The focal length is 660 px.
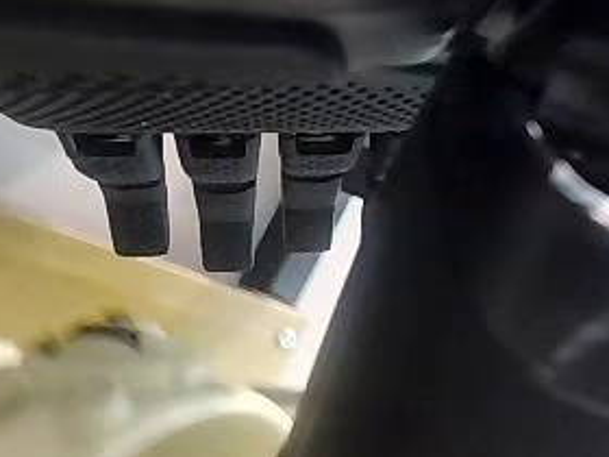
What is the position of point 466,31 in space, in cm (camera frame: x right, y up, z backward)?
(1.5, 1.9, -6.2)

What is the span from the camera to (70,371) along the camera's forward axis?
0.17 metres

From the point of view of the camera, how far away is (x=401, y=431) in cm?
6.4

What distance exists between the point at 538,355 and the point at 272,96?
48 mm

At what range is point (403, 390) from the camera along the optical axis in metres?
0.06

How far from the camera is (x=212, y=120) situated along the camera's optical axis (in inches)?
3.85

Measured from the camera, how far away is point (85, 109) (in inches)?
3.51

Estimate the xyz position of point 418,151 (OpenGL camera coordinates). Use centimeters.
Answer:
(1.1, 0.7, -6.3)

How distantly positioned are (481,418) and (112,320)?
0.602 ft

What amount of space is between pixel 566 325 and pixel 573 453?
13mm

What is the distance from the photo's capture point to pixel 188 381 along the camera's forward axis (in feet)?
0.59

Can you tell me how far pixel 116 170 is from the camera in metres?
0.14

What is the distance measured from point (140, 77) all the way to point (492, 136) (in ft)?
0.13

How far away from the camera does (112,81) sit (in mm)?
78

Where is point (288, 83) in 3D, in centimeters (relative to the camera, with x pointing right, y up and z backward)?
(-0.2, 1.7, -7.5)

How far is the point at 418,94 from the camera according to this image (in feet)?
0.28
